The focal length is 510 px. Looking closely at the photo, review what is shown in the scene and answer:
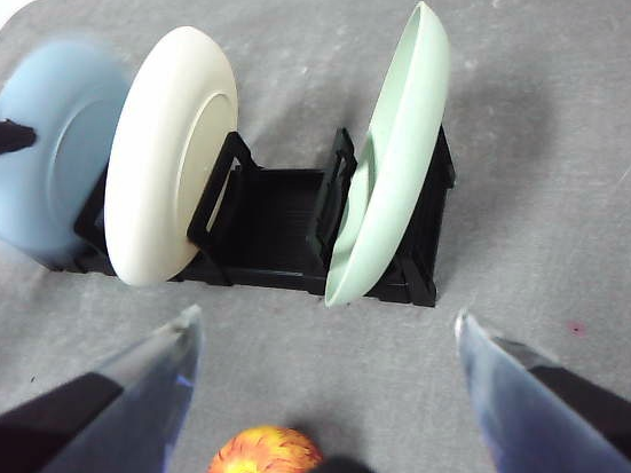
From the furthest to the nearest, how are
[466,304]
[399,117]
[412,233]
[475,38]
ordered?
[475,38], [466,304], [412,233], [399,117]

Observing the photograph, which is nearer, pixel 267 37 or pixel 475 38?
pixel 475 38

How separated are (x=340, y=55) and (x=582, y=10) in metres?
0.236

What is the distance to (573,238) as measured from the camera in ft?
1.175

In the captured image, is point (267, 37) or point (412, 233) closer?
point (412, 233)

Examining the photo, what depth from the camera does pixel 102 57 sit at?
44.3 cm

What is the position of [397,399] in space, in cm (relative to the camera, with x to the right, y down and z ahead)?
(5.5, 10.9, 34.8)

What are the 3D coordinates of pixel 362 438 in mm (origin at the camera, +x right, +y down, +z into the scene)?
(31, 133, 344)

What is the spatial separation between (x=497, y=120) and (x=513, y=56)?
76 mm

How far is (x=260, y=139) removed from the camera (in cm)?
53.3

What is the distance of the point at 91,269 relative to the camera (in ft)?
1.687

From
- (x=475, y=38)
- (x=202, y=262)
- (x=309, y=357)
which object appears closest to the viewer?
(x=309, y=357)

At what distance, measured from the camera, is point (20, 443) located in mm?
66

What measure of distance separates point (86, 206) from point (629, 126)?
17.39 inches

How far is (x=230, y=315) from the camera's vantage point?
43.4 centimetres

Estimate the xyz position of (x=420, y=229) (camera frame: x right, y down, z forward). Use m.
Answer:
(0.069, -0.004, 0.335)

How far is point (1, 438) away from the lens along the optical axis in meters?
0.063

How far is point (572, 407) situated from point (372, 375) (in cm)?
28.7

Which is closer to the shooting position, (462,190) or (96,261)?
(462,190)

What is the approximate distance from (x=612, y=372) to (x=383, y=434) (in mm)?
146

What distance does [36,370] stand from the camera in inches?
18.76

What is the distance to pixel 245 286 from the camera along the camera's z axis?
44.3cm

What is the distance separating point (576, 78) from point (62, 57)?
0.413 meters
